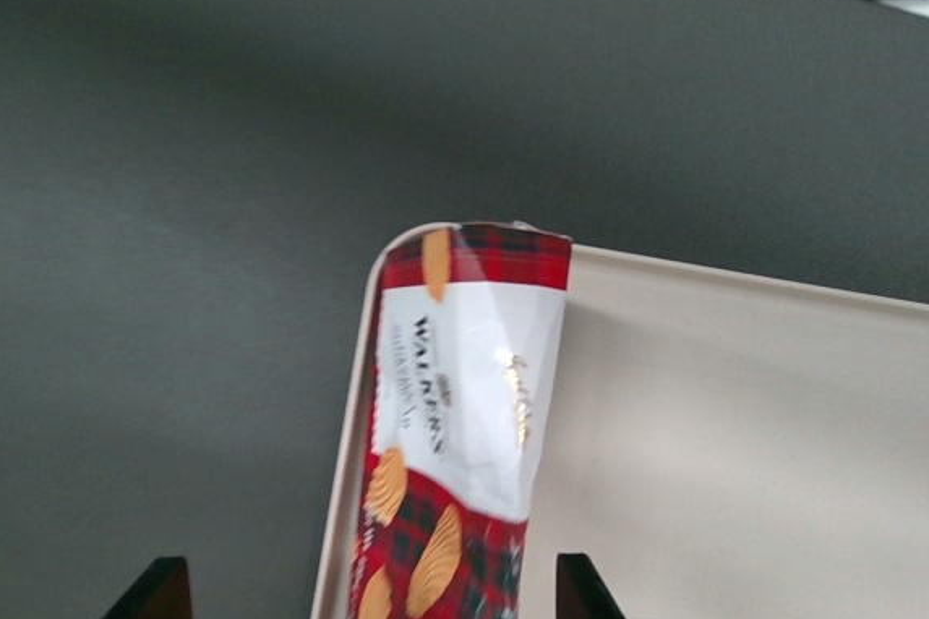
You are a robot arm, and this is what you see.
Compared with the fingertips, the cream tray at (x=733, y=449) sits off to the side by 16.4 cm to the right.
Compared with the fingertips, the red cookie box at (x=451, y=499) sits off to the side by 2.5 cm to the right.
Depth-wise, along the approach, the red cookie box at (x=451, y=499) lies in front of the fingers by 5.4 cm.
